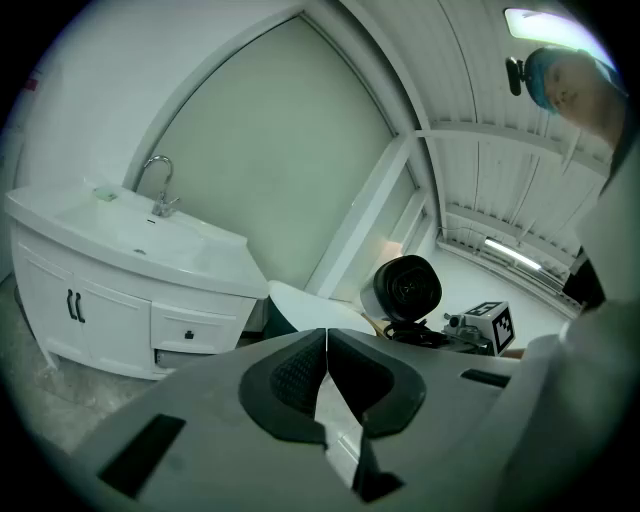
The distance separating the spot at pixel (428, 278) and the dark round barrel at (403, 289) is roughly 3.0 cm.
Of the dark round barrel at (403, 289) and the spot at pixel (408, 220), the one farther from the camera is the spot at pixel (408, 220).
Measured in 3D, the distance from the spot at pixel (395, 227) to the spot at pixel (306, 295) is 165.4 cm.
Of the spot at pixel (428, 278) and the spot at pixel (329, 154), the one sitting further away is the spot at pixel (329, 154).
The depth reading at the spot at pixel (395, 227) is 207.7 cm.
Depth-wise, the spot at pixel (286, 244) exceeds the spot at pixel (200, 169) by 55.5 cm.
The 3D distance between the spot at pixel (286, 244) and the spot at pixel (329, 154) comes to 80.6 cm.
